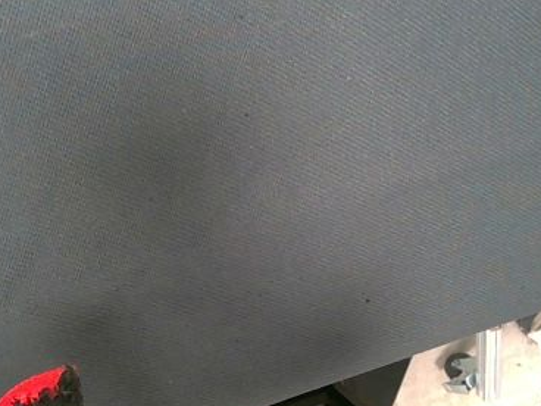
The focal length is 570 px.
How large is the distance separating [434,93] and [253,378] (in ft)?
0.32

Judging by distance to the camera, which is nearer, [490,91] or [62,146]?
[62,146]

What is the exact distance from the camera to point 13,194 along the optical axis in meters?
0.13

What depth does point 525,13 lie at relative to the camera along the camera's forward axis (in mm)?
165

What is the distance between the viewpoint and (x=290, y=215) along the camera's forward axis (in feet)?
0.52

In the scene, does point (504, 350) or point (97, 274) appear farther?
point (504, 350)

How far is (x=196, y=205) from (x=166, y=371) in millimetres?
49

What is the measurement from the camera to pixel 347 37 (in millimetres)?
150

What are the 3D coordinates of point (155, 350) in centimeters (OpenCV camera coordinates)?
(-3.2, 4.1, 15.5)

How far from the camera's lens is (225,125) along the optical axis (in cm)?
14.6

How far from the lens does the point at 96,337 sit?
148 millimetres

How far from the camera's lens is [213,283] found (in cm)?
15.6

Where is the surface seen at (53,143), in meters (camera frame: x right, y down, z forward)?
(-0.050, -0.014, 0.133)

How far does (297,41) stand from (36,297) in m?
0.09

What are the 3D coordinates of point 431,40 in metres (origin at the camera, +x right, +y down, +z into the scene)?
(0.043, -0.043, 0.158)

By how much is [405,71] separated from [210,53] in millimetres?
53

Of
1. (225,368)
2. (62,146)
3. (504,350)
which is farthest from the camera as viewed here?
(504,350)

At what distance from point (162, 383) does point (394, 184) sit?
0.287 ft

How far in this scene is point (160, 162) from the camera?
0.14 meters

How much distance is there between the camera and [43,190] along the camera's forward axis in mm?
135

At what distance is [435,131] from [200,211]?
7.1 cm

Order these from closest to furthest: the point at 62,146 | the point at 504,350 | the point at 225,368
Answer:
the point at 62,146, the point at 225,368, the point at 504,350

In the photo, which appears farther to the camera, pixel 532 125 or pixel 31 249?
pixel 532 125
